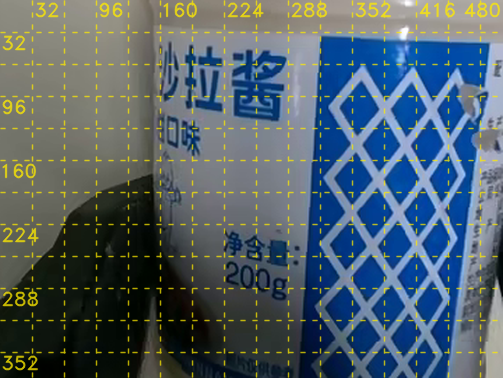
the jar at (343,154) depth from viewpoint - 6.3 cm.
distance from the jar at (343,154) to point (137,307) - 3.8 cm.
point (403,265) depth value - 6.9 cm.
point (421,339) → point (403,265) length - 1.2 cm.
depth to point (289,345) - 7.3 cm.
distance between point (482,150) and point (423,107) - 1.2 cm.
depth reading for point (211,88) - 6.7 cm.
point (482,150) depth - 6.9 cm.
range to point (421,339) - 7.3 cm.
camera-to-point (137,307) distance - 8.1 cm.
